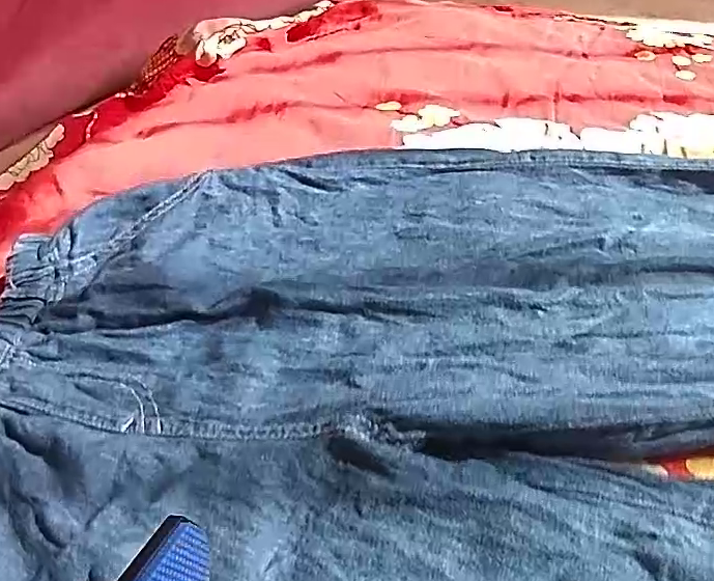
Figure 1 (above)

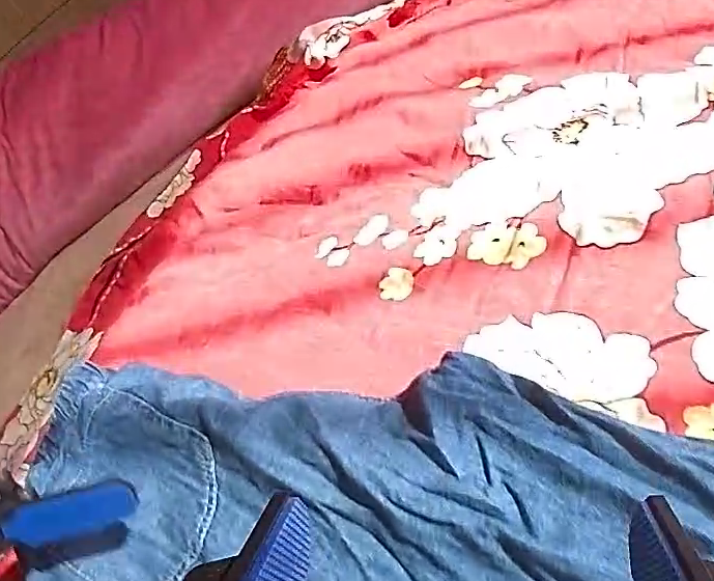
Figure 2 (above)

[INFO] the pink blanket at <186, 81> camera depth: 69.7 centimetres
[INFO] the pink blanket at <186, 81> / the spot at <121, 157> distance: 11.3 centimetres
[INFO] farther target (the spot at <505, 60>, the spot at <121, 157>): the spot at <121, 157>
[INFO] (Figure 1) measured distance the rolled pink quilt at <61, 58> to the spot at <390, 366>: 54.0 centimetres
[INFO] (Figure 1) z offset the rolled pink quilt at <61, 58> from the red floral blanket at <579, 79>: 12.4 centimetres
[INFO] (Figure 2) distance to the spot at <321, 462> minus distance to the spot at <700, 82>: -8.0 centimetres
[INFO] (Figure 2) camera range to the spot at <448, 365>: 24.8 centimetres
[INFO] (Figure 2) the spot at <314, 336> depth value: 35.3 centimetres
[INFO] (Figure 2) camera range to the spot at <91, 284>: 55.9 centimetres
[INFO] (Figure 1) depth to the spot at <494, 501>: 18.4 centimetres
